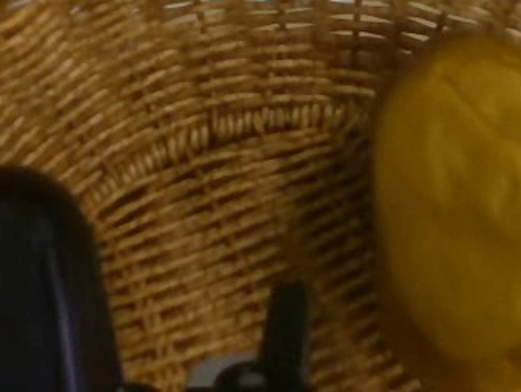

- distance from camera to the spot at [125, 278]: 26 centimeters
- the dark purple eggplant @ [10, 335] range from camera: 23 centimeters
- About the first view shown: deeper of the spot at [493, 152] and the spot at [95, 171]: the spot at [95, 171]
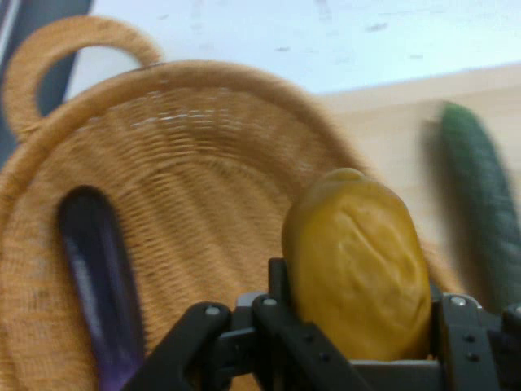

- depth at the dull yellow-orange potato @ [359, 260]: 14 centimeters
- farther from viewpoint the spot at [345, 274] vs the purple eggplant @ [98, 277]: the purple eggplant @ [98, 277]
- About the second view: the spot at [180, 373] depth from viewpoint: 10 centimeters
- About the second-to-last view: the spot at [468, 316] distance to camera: 20 centimeters
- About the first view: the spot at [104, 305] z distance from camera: 24 centimeters
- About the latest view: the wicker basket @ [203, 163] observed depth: 39 centimeters
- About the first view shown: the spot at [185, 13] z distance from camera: 25 centimeters
